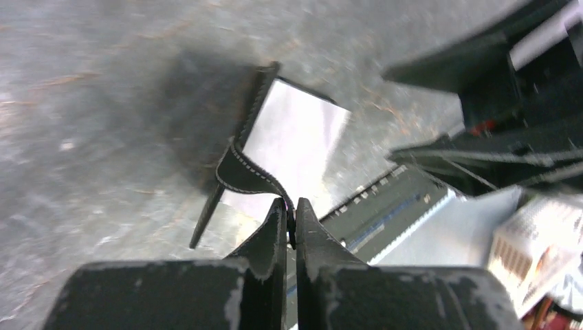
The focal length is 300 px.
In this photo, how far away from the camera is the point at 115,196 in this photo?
7.20 inches

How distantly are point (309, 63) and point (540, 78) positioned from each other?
0.166 meters

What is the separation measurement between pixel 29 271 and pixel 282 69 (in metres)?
0.202

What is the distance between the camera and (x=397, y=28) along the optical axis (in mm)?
280

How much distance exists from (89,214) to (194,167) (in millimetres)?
68

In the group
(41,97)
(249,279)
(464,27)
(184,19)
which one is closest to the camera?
(249,279)

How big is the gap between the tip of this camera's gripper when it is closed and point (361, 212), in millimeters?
221

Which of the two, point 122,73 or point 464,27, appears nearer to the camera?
point 122,73

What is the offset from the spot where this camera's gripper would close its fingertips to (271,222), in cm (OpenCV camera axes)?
(-0.7, 0.2, -4.1)

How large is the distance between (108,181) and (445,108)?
1.243 ft

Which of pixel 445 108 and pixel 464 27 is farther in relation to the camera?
pixel 445 108

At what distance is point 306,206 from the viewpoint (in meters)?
0.126

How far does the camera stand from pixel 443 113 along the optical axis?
38.6 cm

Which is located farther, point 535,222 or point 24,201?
point 535,222

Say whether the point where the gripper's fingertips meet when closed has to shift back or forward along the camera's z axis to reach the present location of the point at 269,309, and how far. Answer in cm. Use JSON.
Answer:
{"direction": "back", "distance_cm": 9.5}

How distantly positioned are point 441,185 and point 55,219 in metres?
0.448

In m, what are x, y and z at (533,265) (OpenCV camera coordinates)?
(0.500, 0.211, 0.621)

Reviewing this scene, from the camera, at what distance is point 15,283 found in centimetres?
16.8

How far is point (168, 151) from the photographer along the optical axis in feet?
0.634

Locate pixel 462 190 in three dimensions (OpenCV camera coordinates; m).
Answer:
(0.128, 0.019, 0.228)

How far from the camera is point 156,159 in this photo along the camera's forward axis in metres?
0.190

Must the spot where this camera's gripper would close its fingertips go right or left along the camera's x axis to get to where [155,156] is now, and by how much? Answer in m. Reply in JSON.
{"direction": "left", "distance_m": 0.088}

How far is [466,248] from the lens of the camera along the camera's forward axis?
639 millimetres

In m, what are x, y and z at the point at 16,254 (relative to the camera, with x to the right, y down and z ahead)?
(-0.155, 0.049, 0.163)

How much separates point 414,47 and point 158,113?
0.842 feet

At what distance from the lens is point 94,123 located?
6.42 inches

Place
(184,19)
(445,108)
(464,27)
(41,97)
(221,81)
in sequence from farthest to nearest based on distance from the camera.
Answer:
(445,108), (464,27), (221,81), (184,19), (41,97)
